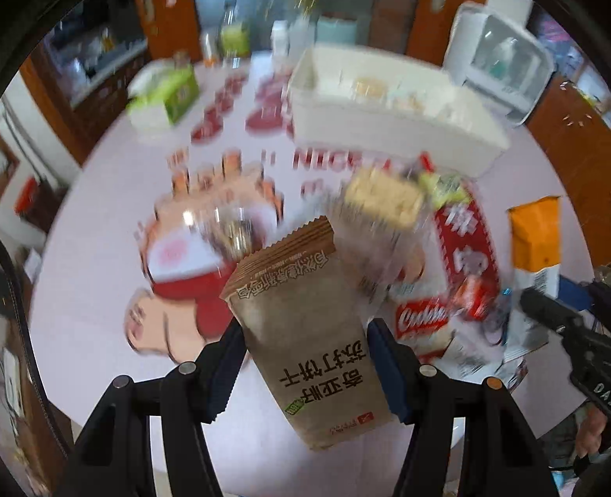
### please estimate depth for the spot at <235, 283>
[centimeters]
Around 11 cm.

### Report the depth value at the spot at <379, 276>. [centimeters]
Around 20 cm.

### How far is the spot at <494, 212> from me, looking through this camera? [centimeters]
Around 28 cm.

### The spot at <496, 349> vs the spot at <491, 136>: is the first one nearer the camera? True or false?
True.

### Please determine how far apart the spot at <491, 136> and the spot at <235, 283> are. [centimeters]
Around 41 cm.

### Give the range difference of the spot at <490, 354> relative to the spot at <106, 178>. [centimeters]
Around -11 cm.

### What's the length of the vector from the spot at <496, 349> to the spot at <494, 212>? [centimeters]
Around 20 cm.

